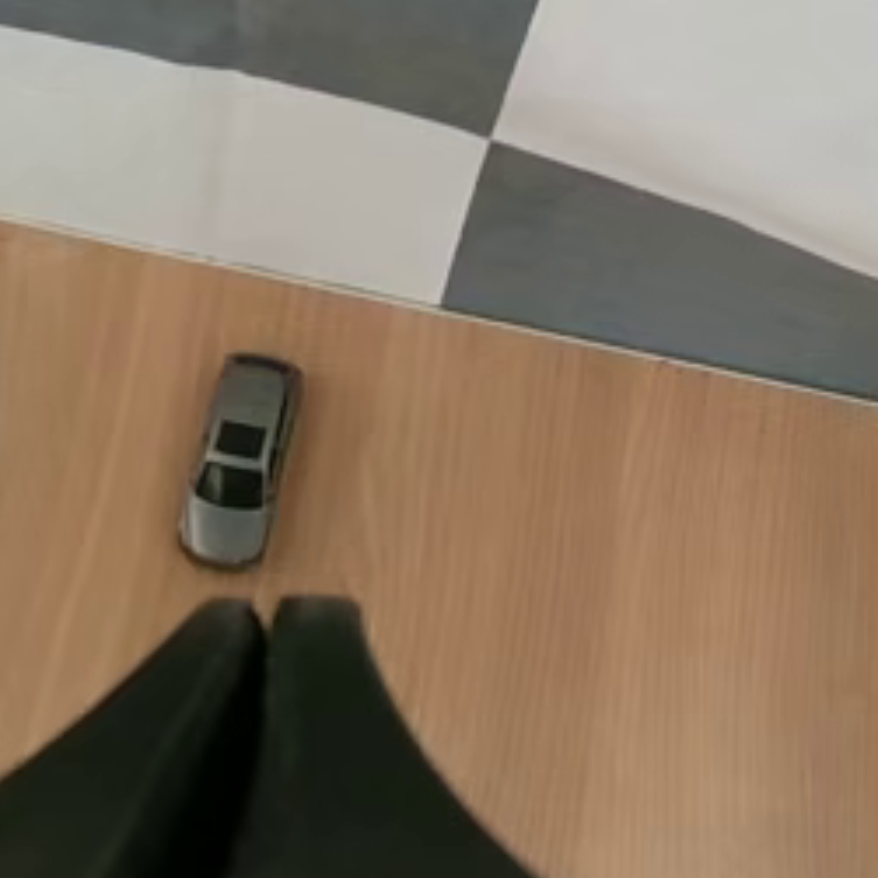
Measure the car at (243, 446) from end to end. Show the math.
Real span: about 6.4 cm
Edges: (214, 566), (266, 359)
Span in pixels = sqrt((266 - 214)^2 + (566 - 359)^2) = 213 px
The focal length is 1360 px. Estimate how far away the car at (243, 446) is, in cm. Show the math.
Depth = focal length * real span / span in pixels = 1360 * 6.4 / 213 = 40.9 cm
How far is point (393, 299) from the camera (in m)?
0.454
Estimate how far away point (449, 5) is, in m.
0.341
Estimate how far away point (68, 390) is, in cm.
42.4
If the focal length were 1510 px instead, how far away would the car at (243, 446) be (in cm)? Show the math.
Depth = focal length * real span / span in pixels = 1510 * 6.4 / 213 = 45.4 cm
